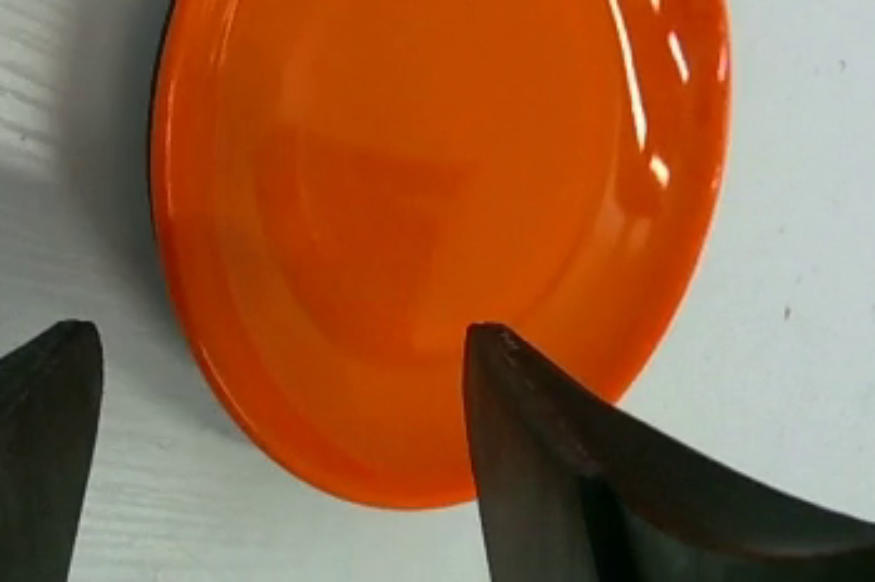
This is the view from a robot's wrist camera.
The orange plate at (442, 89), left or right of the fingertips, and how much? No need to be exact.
3 centimetres right

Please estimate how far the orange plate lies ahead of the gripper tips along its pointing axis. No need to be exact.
7 centimetres

